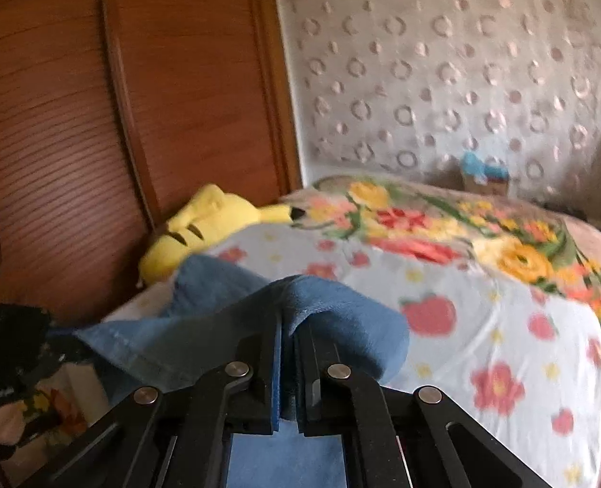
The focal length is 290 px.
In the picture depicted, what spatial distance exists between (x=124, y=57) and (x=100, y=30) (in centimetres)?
14.1

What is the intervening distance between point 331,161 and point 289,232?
1.856m

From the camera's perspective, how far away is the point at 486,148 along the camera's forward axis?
1.580m

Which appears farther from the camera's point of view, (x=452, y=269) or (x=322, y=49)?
(x=322, y=49)

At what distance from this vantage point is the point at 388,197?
1291 millimetres

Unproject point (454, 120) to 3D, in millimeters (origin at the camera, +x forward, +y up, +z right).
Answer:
(1612, 794, 1022)

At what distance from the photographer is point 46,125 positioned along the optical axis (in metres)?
0.528

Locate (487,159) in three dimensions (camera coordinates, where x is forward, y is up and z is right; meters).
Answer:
(1.610, 0.549, 1.254)

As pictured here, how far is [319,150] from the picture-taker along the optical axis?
2295 millimetres

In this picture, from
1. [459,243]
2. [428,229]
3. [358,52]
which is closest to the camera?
[459,243]

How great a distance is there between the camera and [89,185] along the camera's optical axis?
2.283 feet

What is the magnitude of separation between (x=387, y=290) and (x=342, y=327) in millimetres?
308

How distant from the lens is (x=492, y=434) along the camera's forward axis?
191mm

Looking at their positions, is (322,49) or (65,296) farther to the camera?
(322,49)

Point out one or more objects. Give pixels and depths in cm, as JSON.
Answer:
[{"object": "brown slatted wardrobe", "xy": [53, 110], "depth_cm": 53.4}, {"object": "pants", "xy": [340, 315], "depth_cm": 11.0}]

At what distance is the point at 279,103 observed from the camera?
1.268 meters

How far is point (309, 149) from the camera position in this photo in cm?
233.6

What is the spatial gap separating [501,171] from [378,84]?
3.304ft
